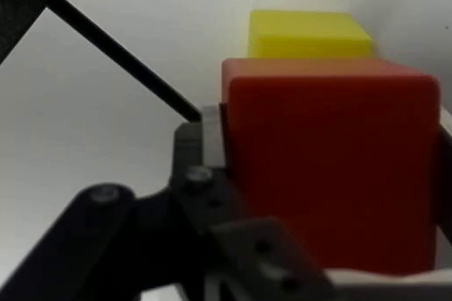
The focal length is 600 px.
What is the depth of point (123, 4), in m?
0.30
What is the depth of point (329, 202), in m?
0.15
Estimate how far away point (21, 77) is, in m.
0.32
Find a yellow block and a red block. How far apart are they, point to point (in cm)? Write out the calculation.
Yellow block: at (291, 33), depth ≈ 25.5 cm
Red block: at (334, 118), depth ≈ 14.7 cm
Gap across the image ≈ 2.7 cm
Depth gap = 25.5 − 14.7 = 10.8 cm
Straight-line distance = √(gap across the image² + depth gap²) = √(2.7² + 10.8²) = 11.1 cm
